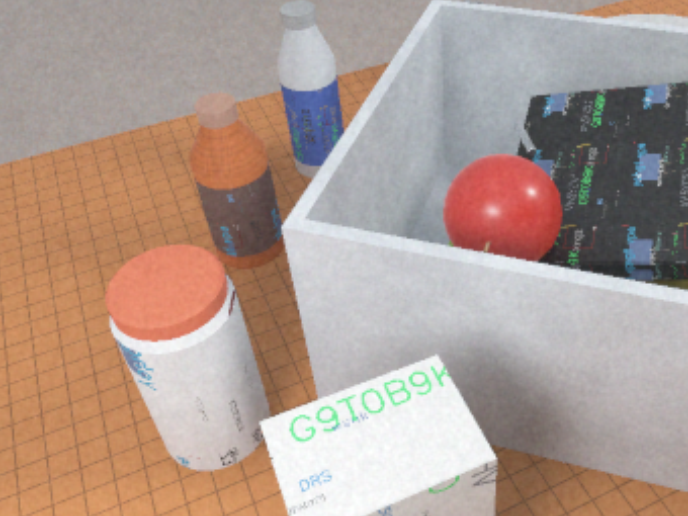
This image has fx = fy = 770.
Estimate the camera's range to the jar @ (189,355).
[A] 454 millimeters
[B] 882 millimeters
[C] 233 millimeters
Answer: A
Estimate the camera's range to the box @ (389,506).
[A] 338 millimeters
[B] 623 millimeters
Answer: A
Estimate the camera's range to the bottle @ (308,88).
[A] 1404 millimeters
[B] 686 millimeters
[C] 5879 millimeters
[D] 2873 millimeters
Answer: B
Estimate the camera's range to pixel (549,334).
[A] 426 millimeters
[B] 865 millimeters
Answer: A
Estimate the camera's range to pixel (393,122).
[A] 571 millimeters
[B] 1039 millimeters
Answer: A
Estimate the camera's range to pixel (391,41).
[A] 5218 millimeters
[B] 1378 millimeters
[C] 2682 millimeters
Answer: C
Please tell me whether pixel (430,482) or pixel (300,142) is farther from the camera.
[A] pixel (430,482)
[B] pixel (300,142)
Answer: B
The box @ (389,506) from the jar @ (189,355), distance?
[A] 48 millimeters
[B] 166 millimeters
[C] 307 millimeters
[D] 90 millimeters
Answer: B
